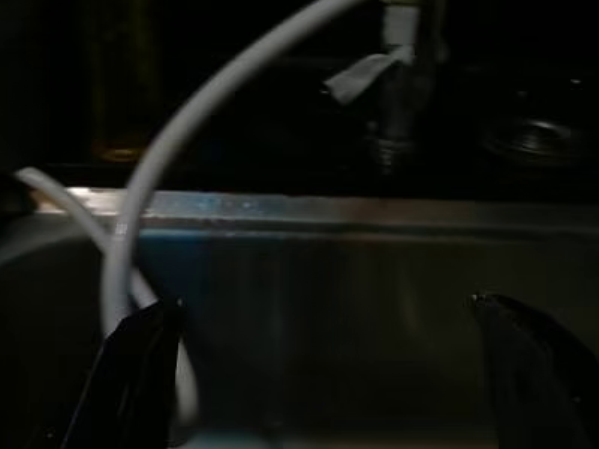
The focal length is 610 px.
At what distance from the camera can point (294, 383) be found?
0.445 metres

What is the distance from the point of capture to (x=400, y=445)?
0.469m

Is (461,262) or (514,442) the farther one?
(461,262)

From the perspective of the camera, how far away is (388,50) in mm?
395

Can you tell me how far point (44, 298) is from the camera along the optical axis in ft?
1.212

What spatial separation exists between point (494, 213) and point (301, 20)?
0.197 m

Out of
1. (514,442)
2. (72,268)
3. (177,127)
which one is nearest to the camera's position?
(514,442)

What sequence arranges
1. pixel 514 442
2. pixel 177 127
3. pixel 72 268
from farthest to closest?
1. pixel 72 268
2. pixel 177 127
3. pixel 514 442

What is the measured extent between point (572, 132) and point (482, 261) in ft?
0.440

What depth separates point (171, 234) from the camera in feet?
1.274

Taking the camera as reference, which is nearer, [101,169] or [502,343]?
[502,343]

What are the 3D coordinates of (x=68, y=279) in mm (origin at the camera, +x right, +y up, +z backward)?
(-147, -35, -376)

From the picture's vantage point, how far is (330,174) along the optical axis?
409 mm

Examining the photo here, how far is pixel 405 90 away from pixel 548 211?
0.129m

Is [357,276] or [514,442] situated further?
[357,276]

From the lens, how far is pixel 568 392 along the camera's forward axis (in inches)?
3.15

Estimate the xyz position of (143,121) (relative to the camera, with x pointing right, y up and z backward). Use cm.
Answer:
(-10.7, 7.0, -40.9)

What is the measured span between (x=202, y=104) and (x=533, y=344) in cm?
21.7

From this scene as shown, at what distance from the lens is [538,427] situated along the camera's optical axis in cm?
8.6

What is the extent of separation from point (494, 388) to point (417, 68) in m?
0.298

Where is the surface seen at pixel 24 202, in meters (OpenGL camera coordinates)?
(-0.181, 0.014, -0.390)

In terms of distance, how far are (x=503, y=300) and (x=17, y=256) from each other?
325 millimetres

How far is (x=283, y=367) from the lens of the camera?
43.8 cm
